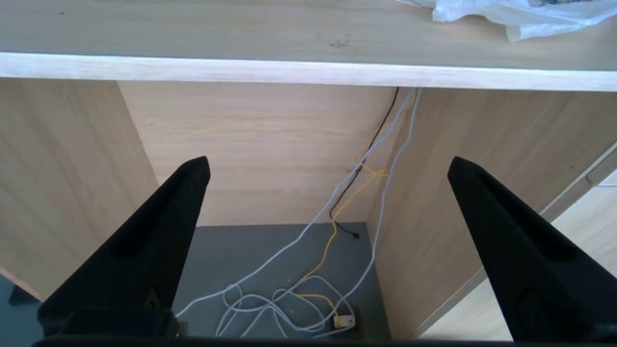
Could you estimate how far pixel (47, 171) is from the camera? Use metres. Maybe 0.524 metres.
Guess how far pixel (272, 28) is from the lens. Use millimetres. 258 millimetres, roughly.
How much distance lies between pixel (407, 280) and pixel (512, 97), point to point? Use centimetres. Around 56.4 centimetres.
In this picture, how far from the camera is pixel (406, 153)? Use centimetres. 86.3 centimetres or so.
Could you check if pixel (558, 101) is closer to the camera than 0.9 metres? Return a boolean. true
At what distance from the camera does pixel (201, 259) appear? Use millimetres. Maybe 1093 millimetres.
